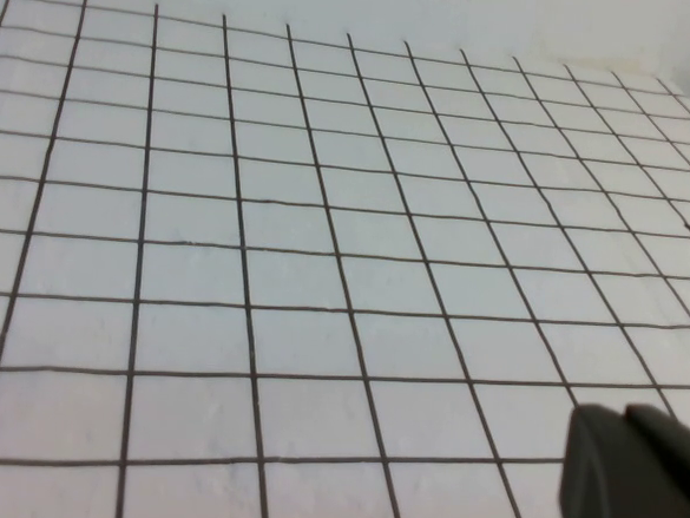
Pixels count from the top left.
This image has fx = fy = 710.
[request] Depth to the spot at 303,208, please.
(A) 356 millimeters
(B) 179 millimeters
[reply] A
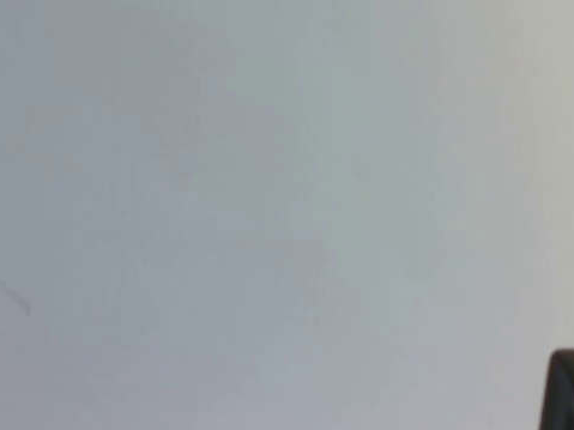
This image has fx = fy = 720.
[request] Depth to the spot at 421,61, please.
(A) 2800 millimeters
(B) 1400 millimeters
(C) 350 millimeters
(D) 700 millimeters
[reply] C
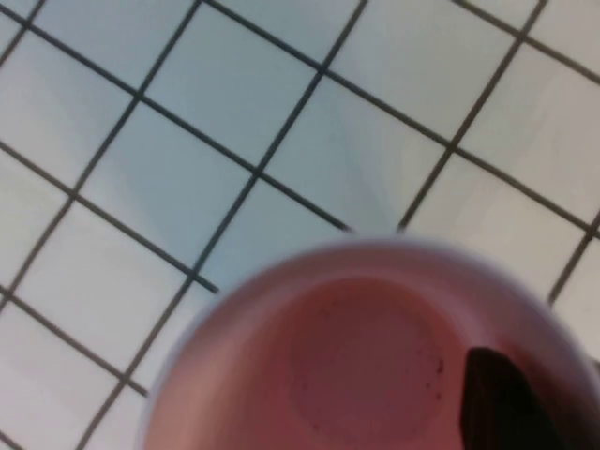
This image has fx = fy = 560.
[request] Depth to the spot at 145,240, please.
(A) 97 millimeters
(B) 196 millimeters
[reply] B
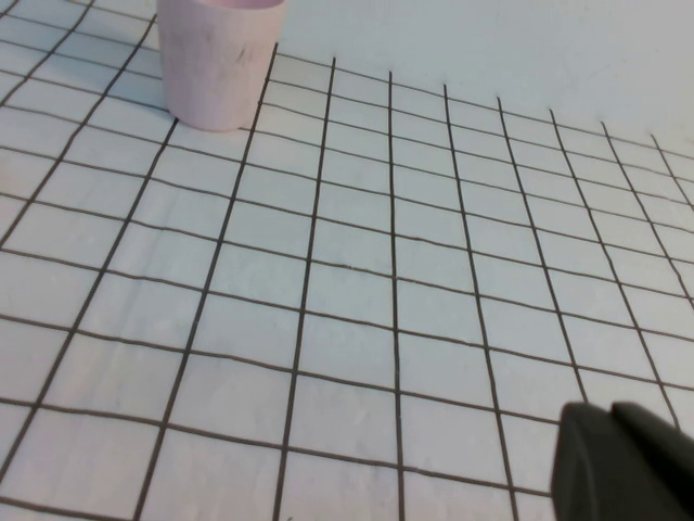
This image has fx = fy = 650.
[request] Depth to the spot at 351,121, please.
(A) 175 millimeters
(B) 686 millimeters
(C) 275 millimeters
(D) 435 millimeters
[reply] D
